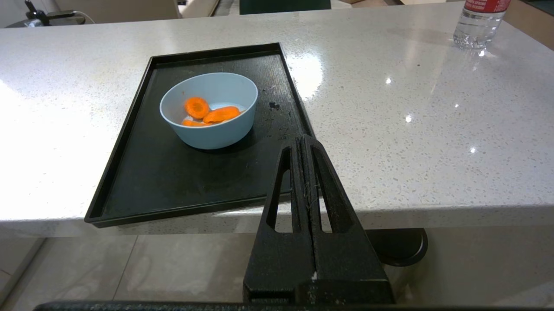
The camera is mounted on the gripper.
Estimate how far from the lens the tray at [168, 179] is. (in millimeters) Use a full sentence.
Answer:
The depth of the tray at [168, 179] is 304 millimeters.
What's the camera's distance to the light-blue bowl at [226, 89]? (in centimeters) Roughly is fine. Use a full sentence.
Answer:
Along the camera's viewing axis, the light-blue bowl at [226, 89] is 39 centimeters out.
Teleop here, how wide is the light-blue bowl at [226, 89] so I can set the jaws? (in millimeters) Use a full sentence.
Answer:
For the light-blue bowl at [226, 89], the width is 109 millimeters.
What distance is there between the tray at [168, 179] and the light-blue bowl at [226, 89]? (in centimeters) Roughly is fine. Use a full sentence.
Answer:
The distance of the tray at [168, 179] from the light-blue bowl at [226, 89] is about 15 centimeters.
